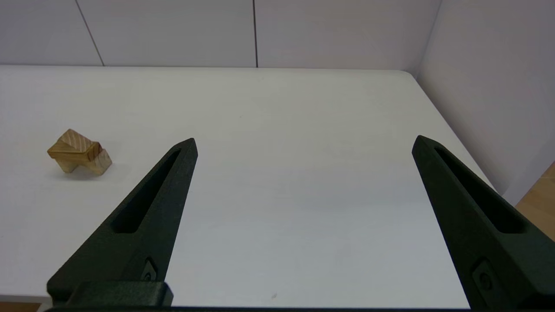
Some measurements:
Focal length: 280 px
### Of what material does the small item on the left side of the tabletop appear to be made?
It appears to be made of wood.

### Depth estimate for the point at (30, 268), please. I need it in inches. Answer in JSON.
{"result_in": 11}

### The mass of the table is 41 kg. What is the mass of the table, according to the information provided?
41 kg

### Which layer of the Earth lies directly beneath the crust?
The mantle lies directly beneath the Earth's crust.

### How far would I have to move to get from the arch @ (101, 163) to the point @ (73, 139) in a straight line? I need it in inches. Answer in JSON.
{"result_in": 2}

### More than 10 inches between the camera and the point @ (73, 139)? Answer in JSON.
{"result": true}

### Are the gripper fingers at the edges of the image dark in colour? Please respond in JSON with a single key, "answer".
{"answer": "yes"}

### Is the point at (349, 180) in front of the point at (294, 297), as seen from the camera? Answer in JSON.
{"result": false}

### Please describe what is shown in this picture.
Two dark gripper fingers extend over a mostly empty white table, with a small light-brown wooden form resting towards the left.

